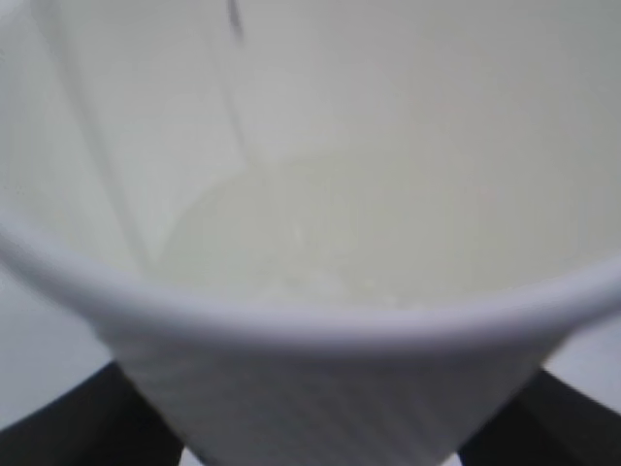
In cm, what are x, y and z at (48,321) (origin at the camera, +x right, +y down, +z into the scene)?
(-20.6, 8.2, 37.8)

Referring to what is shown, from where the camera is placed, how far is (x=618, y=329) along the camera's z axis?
32.0cm

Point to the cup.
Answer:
[310,388]

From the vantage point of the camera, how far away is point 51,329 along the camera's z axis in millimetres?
372

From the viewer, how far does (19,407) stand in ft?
1.067

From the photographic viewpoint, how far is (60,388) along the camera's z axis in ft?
1.095

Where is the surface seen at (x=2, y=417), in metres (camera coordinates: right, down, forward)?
(-0.206, 0.134, 0.320)

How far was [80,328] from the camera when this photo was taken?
1.215 feet

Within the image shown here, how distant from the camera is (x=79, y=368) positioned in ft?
1.131

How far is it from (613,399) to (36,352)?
39.1 centimetres

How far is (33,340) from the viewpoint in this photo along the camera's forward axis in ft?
1.201

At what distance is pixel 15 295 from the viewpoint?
1.316ft
